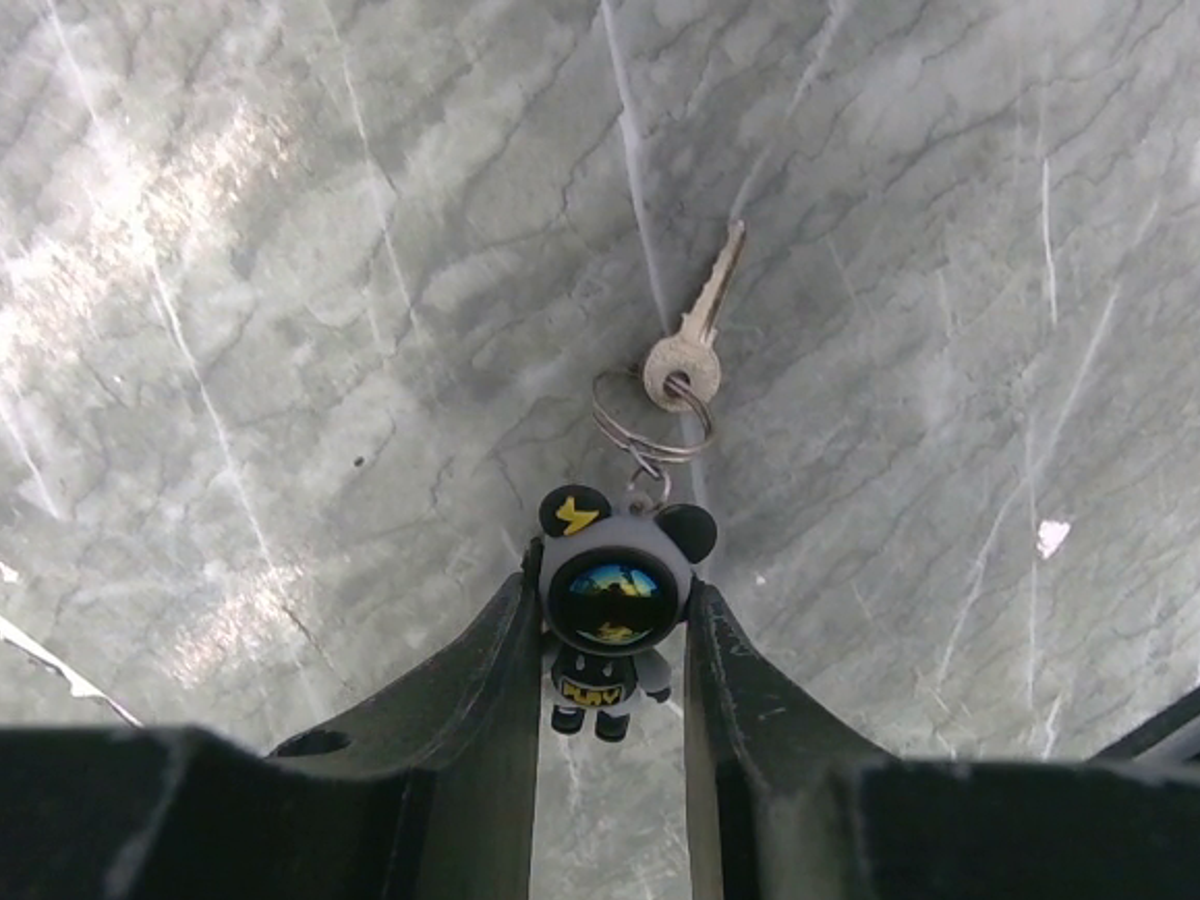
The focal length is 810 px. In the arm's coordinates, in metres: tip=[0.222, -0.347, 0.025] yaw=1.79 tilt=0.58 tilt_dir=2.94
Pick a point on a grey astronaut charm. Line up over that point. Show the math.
Grey astronaut charm: at (614, 571)
Where the gripper would land: (624, 599)
Error right in the picture ≈ -0.005 m
Error up in the picture ≈ 0.013 m
Picture right, in the arm's axes = (cos(yaw), sin(yaw)) = (cos(1.79), sin(1.79)) = (-0.217, 0.976)
Picture up, in the arm's axes = (-sin(yaw), cos(yaw)) = (-0.976, -0.217)
Move = error right * picture right + error up * picture up = -0.005 * (-0.217, 0.976) + 0.013 * (-0.976, -0.217) = (-0.012, -0.008) m
Target = tip + move = (0.222, -0.347) + (-0.012, -0.008) = (0.210, -0.355) m
Distance to move = sqrt((-0.012)^2 + (-0.008)^2) = 0.014 m
Lined up before the move (within 0.02 m)? 0.014 < 0.02, so yes
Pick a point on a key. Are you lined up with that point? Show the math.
Key: at (684, 353)
Where the gripper would land: (624, 599)
Error right in the picture ≈ 0.012 m
Error up in the picture ≈ 0.043 m
Picture right, in the arm's axes = (cos(yaw), sin(yaw)) = (cos(1.79), sin(1.79)) = (-0.217, 0.976)
Picture up, in the arm's axes = (-sin(yaw), cos(yaw)) = (-0.976, -0.217)
Move = error right * picture right + error up * picture up = 0.012 * (-0.217, 0.976) + 0.043 * (-0.976, -0.217) = (-0.045, 0.002) m
Target = tip + move = (0.222, -0.347) + (-0.045, 0.002) = (0.177, -0.345) m
Distance to move = sqrt((-0.045)^2 + 0.002^2) = 0.045 m
Lined up (within 0.02 m)? 0.045 >= 0.02, so no
